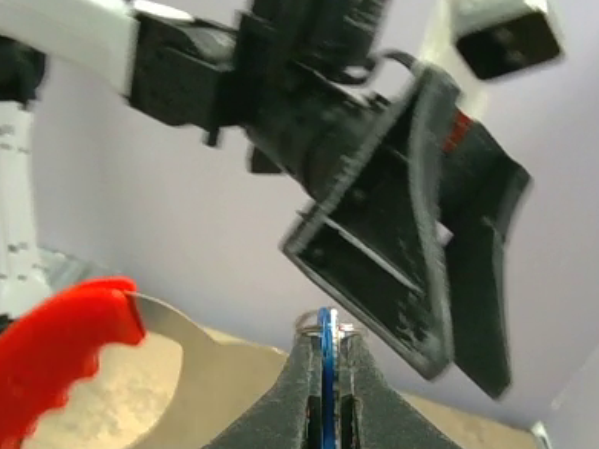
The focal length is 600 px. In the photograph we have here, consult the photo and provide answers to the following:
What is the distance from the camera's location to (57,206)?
2.862 ft

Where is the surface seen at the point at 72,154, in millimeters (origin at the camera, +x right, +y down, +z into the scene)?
(-302, -93, 834)

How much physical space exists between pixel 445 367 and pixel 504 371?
0.069 m

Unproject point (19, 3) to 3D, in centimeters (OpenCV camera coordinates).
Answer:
(-19.0, -14.9, 43.4)

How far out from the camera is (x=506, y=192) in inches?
11.97

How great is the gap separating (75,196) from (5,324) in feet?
1.095

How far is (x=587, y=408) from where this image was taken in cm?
89.2

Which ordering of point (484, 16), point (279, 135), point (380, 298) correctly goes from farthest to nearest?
point (279, 135)
point (484, 16)
point (380, 298)

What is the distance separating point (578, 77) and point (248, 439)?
77.0 cm

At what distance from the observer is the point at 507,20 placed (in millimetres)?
265

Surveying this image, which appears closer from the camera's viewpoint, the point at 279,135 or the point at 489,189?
the point at 489,189

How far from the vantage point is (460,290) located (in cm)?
29.7

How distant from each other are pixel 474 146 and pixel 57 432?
569 millimetres

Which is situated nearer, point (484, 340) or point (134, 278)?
point (484, 340)

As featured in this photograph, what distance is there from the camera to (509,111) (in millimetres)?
760

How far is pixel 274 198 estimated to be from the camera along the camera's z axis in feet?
2.757

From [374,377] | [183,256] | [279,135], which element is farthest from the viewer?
[183,256]

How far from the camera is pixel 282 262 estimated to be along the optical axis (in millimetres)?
886

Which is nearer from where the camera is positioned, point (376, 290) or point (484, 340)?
point (376, 290)

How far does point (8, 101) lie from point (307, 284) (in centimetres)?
49.2

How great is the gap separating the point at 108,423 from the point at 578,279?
674mm

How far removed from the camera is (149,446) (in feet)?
2.234

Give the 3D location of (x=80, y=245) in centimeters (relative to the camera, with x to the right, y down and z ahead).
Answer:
(-31.9, 3.3, 89.8)
